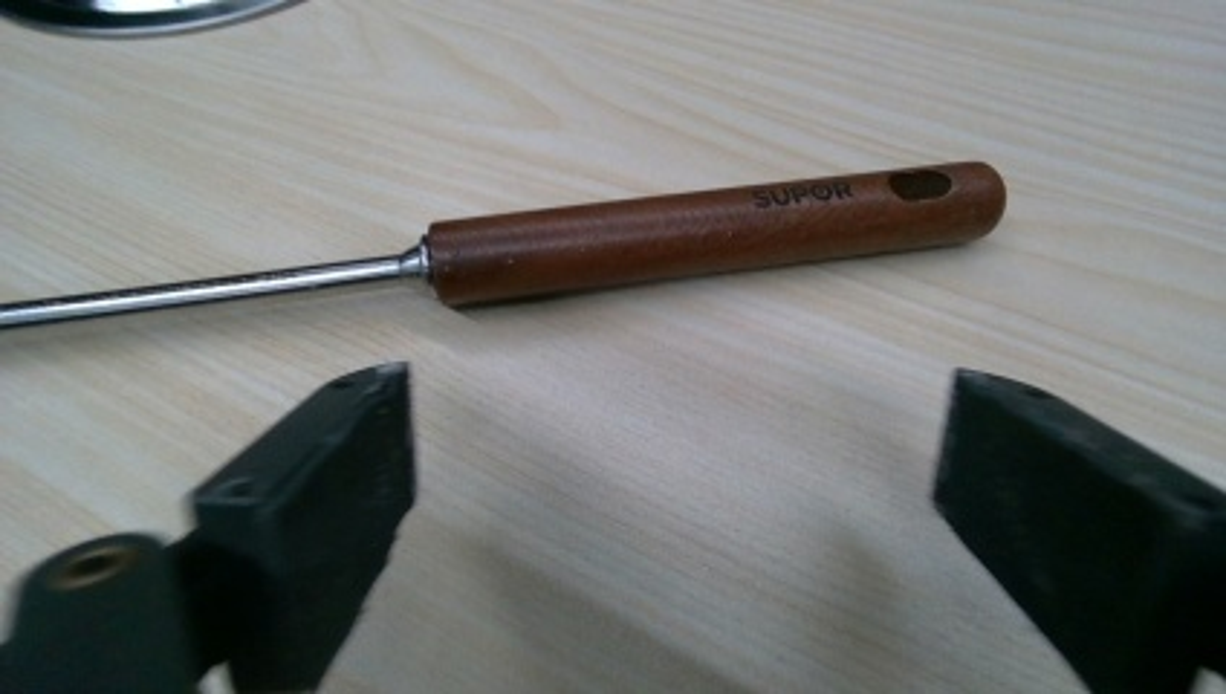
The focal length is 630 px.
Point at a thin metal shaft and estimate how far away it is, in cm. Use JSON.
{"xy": [79, 307], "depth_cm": 13.2}
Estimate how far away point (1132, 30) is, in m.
0.19
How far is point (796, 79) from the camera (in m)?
0.18
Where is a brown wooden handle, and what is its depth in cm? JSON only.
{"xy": [547, 253], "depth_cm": 12.9}
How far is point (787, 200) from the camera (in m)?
0.13
